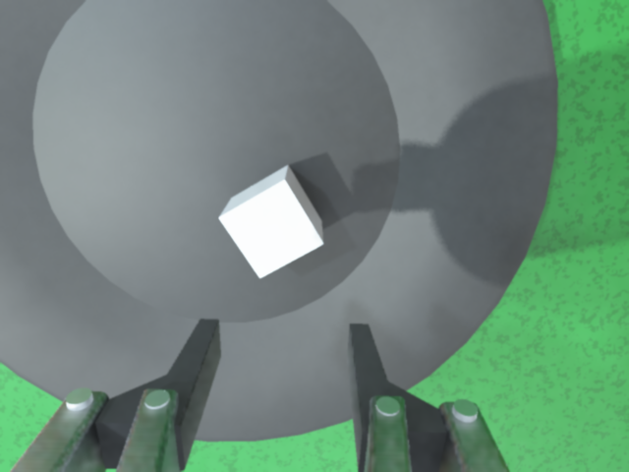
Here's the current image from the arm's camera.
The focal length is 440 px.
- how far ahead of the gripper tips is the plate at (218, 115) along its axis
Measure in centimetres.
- Approximately 8.8cm.
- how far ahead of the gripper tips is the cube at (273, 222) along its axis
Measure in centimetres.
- Approximately 5.8cm.
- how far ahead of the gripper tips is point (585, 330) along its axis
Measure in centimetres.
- Approximately 9.0cm.
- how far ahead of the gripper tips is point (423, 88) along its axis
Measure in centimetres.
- Approximately 8.7cm.
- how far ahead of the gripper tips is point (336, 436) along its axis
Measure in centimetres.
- Approximately 8.5cm.
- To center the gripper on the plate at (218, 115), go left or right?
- Left.
